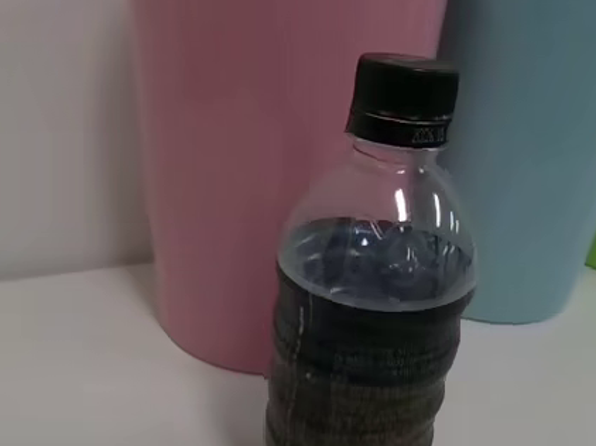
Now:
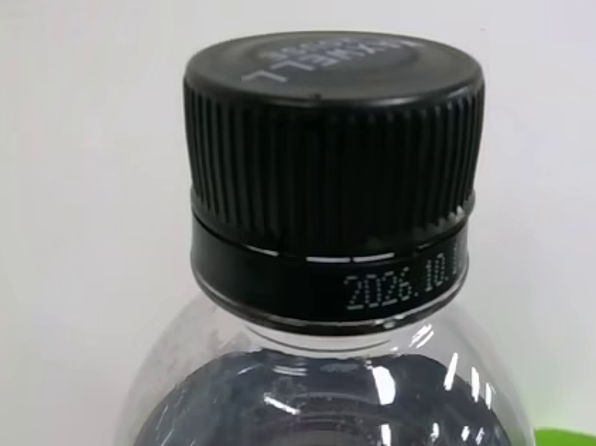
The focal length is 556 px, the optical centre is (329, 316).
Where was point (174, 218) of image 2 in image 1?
out of view
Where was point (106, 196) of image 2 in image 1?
out of view
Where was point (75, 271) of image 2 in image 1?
out of view
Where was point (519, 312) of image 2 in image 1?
out of view
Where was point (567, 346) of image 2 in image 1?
out of view
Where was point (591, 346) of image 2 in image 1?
out of view
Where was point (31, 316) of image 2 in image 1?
out of view
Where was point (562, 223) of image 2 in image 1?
out of view
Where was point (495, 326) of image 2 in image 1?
out of view
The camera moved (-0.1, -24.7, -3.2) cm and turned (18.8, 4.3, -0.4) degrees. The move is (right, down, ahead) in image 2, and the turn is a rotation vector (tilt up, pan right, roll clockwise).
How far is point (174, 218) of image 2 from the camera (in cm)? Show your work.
Same point in image 1: out of view, so can't triangulate
Estimated depth ≈ 35.6 cm
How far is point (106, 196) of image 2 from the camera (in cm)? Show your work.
Same point in image 1: out of view, so can't triangulate
Estimated depth ≈ 33.4 cm
